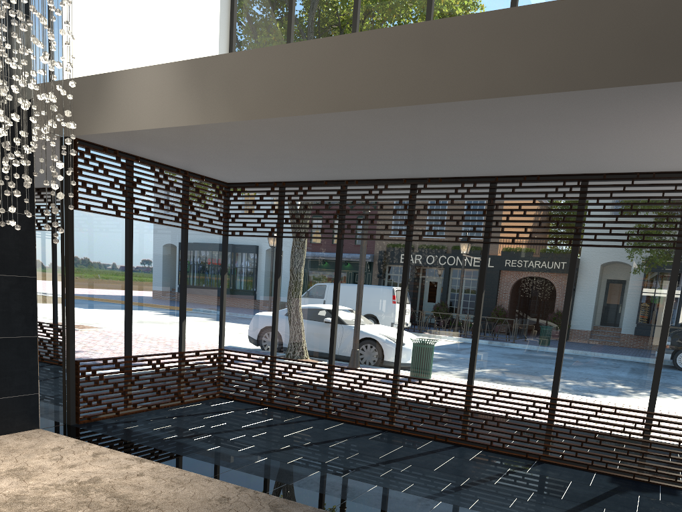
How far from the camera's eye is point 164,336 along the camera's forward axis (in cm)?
692

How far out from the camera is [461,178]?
6.32 meters

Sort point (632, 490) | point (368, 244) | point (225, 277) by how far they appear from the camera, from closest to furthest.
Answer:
1. point (632, 490)
2. point (368, 244)
3. point (225, 277)

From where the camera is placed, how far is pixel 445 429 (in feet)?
20.2

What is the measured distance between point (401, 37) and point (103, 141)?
3220mm

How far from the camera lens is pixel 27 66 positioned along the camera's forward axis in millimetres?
5615

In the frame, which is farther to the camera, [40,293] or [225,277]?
[225,277]

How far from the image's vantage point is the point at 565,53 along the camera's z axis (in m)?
3.69

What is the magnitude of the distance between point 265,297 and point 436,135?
3.46 metres

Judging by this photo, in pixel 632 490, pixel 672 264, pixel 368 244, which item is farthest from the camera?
pixel 368 244

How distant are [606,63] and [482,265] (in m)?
2.79

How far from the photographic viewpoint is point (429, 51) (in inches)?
162

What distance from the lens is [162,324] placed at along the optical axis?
22.6 ft

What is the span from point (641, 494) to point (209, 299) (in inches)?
214

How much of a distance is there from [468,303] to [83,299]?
4.00 metres

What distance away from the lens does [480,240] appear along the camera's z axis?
619cm

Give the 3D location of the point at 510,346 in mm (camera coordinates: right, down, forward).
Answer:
(1750, 920, 5912)

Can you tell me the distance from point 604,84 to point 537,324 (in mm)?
2801

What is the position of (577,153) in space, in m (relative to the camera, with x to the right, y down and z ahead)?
(1.93, -0.80, 5.02)

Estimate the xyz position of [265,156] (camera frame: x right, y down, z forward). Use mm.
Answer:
(-742, -940, 6055)

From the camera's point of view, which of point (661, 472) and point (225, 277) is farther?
point (225, 277)

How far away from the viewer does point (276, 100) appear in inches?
185

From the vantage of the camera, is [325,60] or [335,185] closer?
[325,60]
